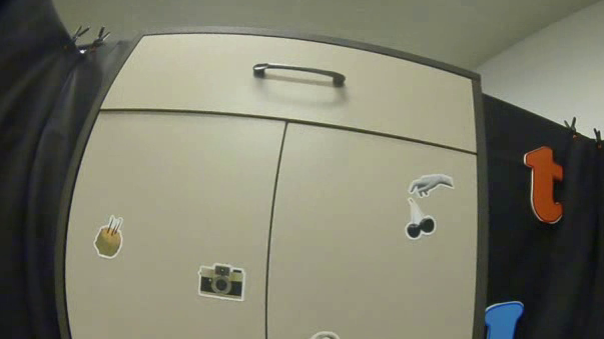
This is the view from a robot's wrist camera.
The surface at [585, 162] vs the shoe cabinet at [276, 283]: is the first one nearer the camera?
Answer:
No
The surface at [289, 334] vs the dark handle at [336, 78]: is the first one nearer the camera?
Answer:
Yes
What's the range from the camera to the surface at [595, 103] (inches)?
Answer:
45.4 in
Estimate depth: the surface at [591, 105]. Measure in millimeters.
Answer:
1180 mm
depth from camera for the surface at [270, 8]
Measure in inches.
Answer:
71.4 in
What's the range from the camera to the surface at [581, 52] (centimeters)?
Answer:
121.5 cm
